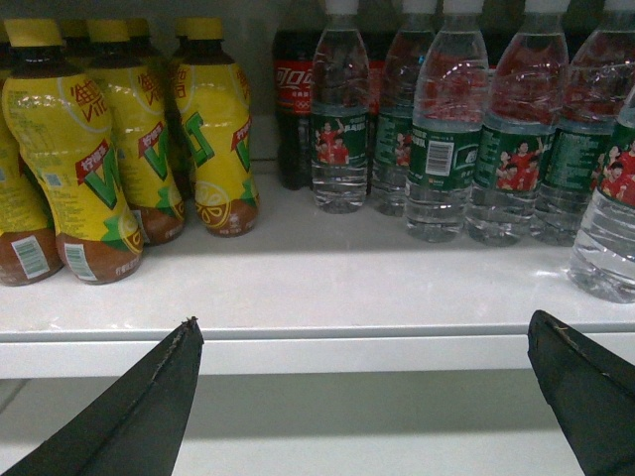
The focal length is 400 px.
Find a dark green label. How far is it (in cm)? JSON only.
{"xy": [444, 156], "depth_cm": 35.9}
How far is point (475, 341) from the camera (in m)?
0.302
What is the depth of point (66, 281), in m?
0.351
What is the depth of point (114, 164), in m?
0.320
